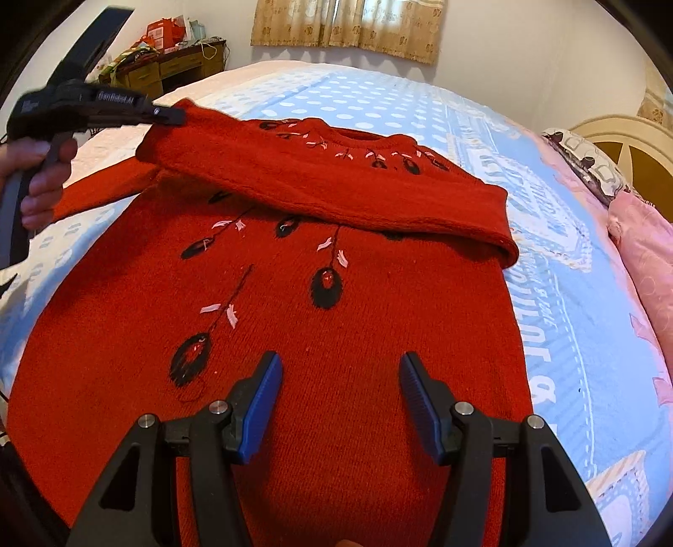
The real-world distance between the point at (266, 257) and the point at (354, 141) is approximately 22.8 cm.
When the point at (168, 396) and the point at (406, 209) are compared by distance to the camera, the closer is the point at (168, 396).
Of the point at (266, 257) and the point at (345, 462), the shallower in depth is the point at (345, 462).
